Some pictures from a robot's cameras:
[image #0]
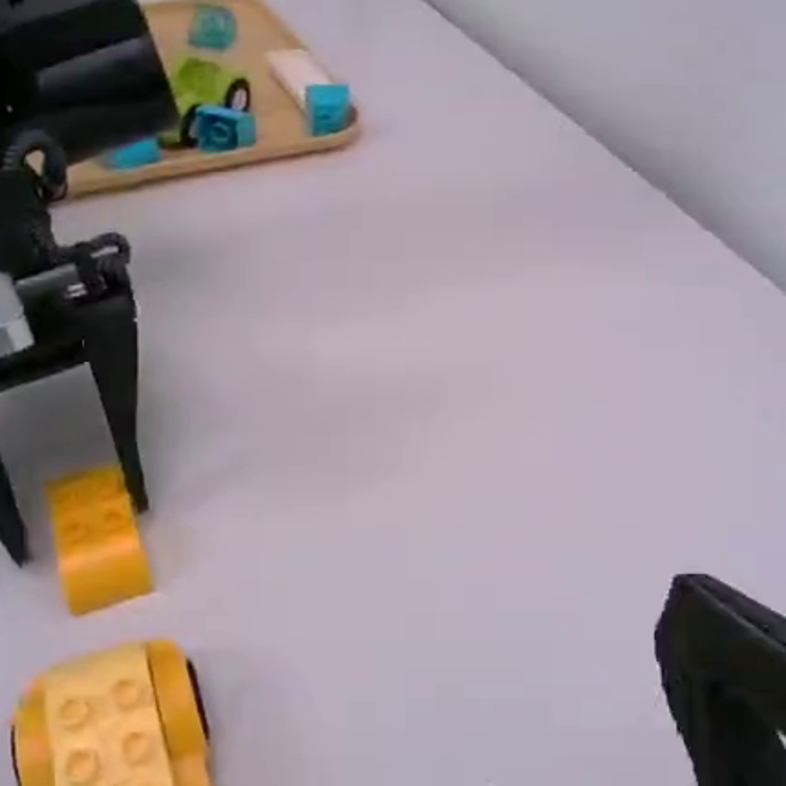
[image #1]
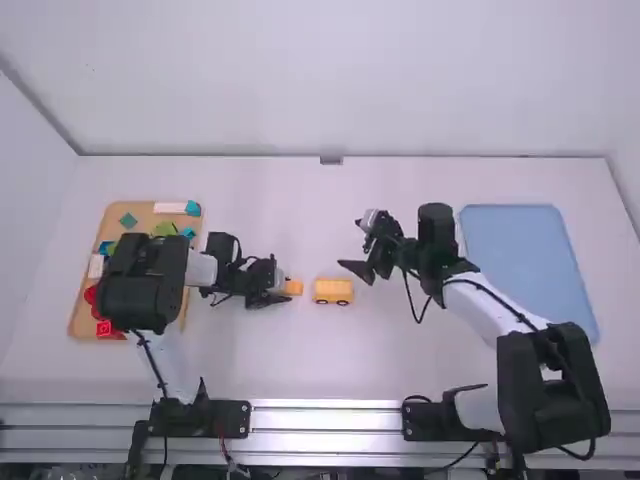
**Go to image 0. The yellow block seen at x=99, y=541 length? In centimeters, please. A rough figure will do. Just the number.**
5

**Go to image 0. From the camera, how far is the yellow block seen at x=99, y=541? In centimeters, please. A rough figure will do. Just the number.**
27

